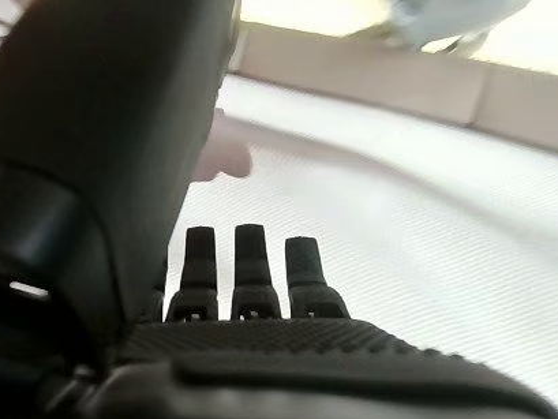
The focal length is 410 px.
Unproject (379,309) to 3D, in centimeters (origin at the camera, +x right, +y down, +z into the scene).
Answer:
(6.6, 6.7, 29.7)

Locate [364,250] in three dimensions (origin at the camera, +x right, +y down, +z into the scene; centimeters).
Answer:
(5.8, 2.9, 31.0)

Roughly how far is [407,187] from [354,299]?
9.6 centimetres

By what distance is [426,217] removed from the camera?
1.057 ft

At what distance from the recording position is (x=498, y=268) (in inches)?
12.08

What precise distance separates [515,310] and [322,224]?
127 millimetres

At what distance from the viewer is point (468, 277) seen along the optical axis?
0.303 metres

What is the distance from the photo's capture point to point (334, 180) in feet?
1.098

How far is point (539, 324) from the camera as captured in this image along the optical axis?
0.959 ft

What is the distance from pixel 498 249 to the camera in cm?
31.4

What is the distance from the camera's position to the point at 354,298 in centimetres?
30.0

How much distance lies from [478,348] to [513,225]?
0.306 ft

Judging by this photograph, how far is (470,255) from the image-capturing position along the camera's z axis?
1.016 ft

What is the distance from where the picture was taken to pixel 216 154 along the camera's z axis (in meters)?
0.347

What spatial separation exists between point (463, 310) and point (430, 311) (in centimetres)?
1.9

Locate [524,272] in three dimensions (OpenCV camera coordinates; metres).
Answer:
(0.155, 0.041, 0.307)
